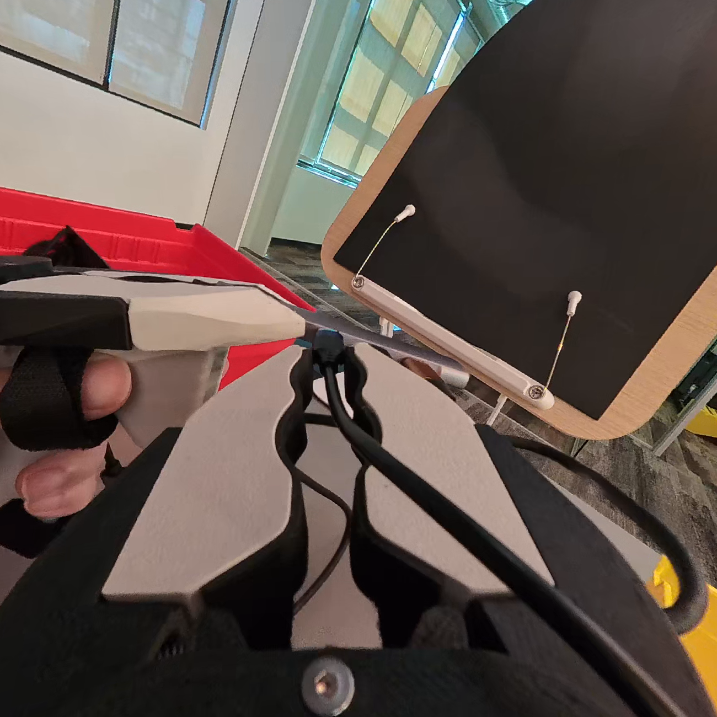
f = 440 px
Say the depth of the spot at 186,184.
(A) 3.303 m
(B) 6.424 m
A
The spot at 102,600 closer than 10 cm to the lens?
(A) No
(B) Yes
B
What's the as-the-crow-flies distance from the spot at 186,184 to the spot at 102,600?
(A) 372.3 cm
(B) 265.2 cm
A
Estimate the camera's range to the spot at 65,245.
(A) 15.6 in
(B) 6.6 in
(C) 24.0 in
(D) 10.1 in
A
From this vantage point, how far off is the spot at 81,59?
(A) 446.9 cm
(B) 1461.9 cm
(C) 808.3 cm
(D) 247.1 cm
D
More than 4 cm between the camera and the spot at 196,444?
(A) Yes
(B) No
A
